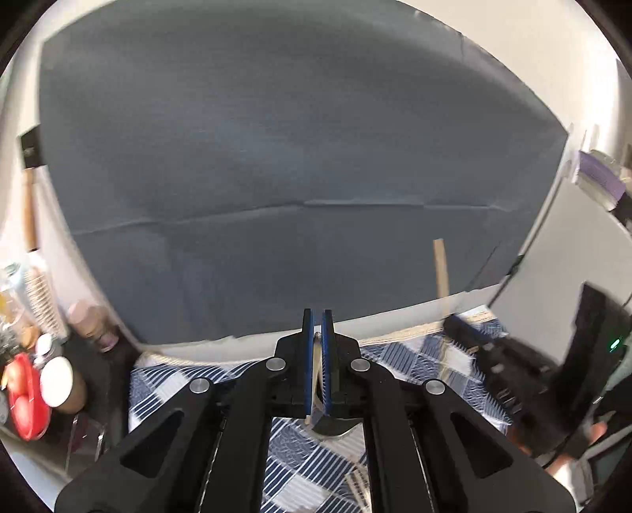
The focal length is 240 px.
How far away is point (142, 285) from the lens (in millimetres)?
331

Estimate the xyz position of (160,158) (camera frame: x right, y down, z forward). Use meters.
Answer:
(-0.180, -0.115, 0.225)

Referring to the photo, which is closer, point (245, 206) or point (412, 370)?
point (245, 206)

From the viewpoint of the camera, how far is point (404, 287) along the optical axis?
1.736 feet

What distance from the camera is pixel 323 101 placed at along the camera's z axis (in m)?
0.237

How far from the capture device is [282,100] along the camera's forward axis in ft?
0.742

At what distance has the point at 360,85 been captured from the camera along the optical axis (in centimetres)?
23.1

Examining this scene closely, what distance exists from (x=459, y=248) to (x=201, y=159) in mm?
538

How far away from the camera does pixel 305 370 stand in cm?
7.7

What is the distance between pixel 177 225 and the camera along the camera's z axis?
0.941 feet

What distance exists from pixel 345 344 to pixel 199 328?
435 mm

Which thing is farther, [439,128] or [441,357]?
[441,357]

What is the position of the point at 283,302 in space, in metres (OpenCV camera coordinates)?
(-0.059, 0.084, 0.445)

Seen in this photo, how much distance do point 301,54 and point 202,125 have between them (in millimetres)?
133

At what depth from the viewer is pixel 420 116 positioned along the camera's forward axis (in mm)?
271

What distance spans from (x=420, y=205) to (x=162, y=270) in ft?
1.406

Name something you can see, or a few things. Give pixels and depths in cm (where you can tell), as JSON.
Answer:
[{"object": "red bowl", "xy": [24, 403]}, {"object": "cup", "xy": [59, 381]}, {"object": "grey backdrop", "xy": [296, 158], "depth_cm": 27.6}]
